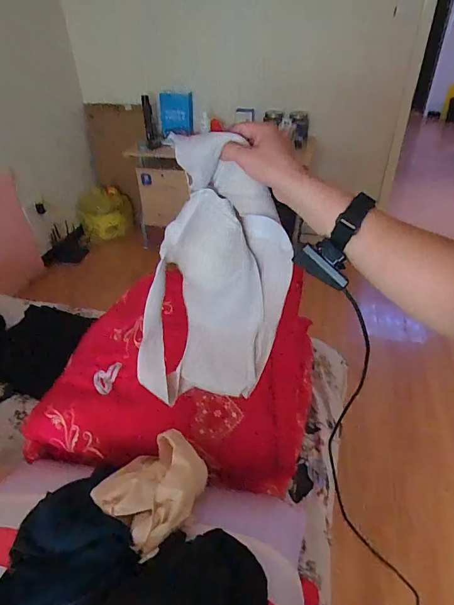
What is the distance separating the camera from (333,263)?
0.436 metres

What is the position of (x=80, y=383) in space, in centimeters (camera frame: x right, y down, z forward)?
(-35.8, 19.9, 90.9)

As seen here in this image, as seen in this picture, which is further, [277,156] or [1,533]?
[1,533]

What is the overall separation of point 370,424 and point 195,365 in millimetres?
1175

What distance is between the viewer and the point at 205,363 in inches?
25.25

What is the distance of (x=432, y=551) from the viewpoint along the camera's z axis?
1.305m

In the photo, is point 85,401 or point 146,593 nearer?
point 146,593

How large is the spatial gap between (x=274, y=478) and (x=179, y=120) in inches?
96.86

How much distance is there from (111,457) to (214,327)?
1.328ft

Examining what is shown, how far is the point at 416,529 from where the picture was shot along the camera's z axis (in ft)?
4.426

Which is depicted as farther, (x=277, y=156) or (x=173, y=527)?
(x=173, y=527)

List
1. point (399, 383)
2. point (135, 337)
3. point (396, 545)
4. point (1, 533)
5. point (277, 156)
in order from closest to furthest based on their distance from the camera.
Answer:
1. point (277, 156)
2. point (1, 533)
3. point (135, 337)
4. point (396, 545)
5. point (399, 383)

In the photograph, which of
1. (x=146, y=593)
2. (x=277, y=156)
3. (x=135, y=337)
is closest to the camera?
(x=277, y=156)

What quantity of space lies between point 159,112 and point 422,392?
235.9 cm

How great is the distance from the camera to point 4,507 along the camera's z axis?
682mm

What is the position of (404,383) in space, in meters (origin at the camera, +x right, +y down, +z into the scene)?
(0.757, 0.347, 1.586)

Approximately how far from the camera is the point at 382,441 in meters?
1.516

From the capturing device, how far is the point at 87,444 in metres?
0.791

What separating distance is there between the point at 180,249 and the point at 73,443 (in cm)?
49.9

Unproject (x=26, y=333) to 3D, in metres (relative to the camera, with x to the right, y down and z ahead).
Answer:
(-0.816, 0.124, 1.517)

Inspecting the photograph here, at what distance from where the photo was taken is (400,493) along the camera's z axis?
4.680 feet

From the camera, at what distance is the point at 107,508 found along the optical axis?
0.577m

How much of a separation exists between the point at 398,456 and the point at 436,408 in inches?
10.39
